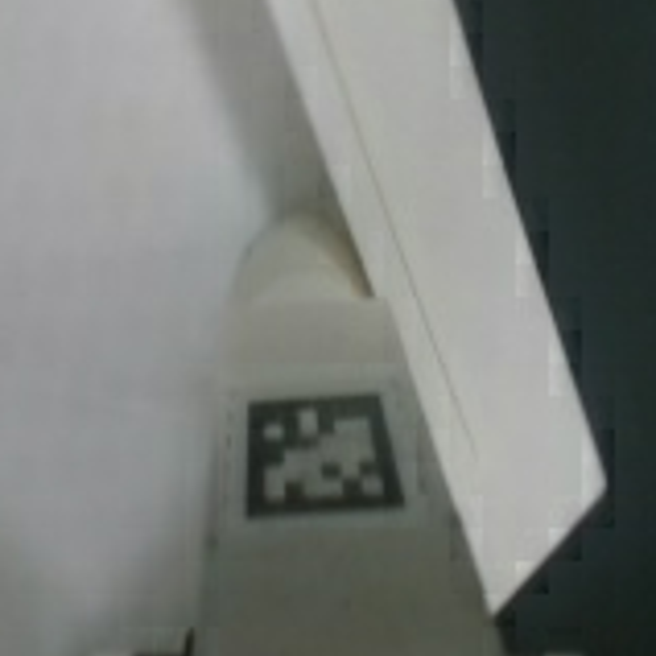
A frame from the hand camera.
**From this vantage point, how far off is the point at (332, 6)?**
Approximately 11.6 cm

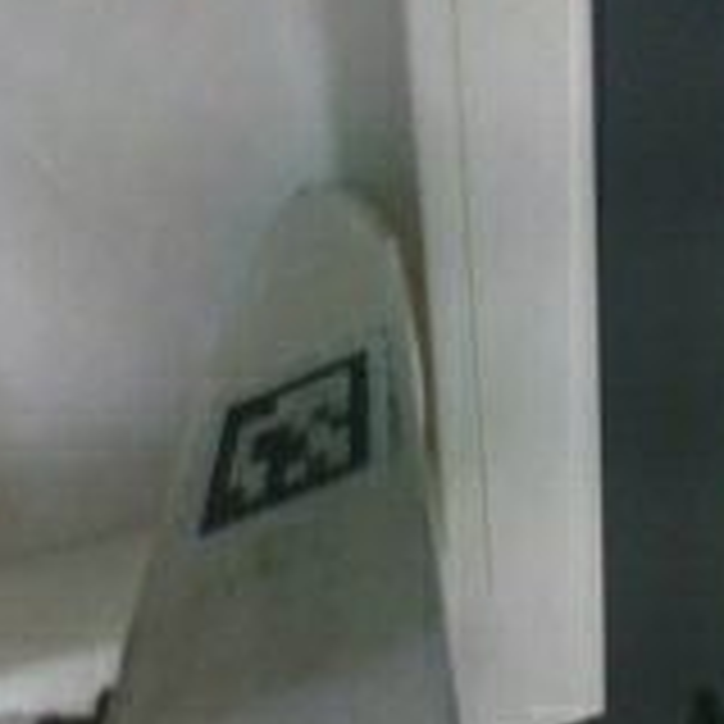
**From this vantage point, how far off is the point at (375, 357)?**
Approximately 9.7 cm

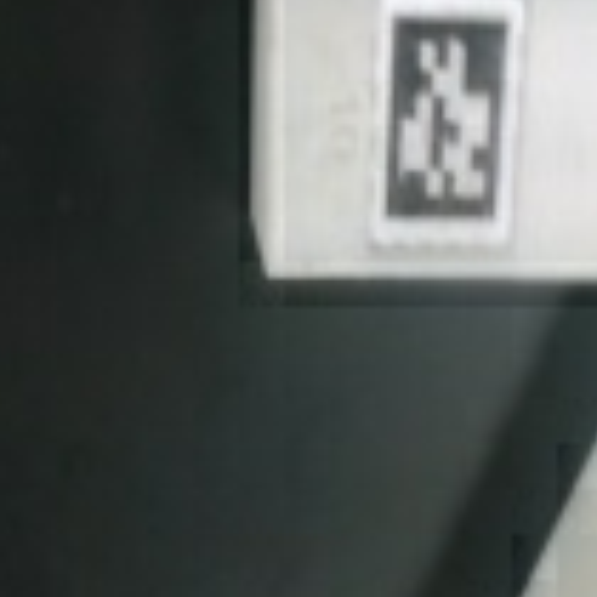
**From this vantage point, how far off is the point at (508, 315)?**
Approximately 19.5 cm

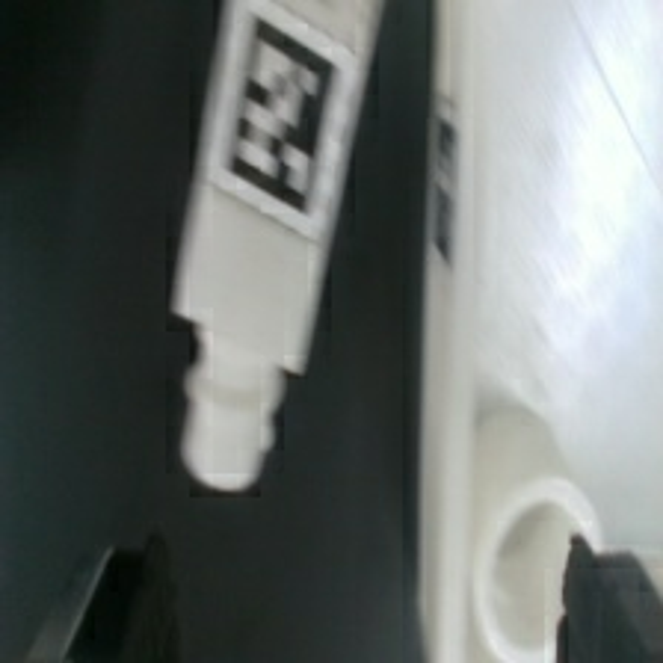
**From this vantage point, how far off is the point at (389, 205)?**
Approximately 13.7 cm

